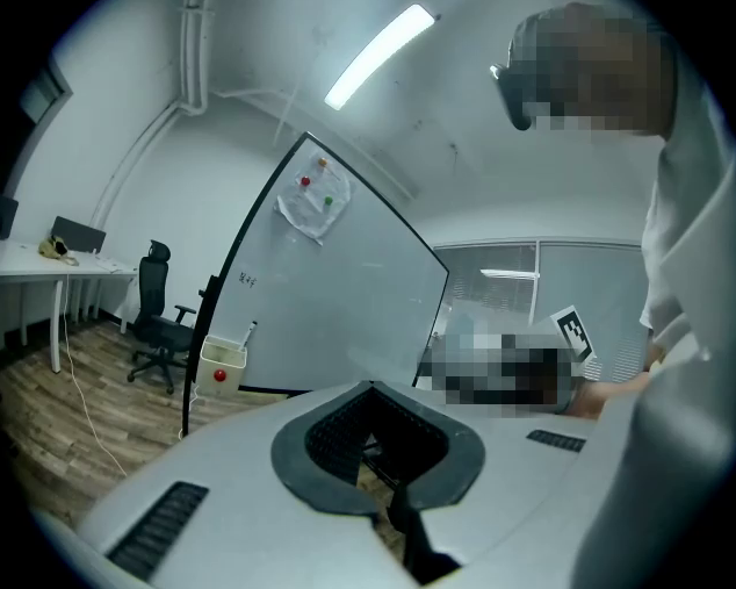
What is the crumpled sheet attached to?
The whiteboard
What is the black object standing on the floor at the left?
It is an office chair.
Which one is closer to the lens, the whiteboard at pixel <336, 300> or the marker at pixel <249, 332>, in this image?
The marker
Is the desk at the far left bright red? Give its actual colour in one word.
White
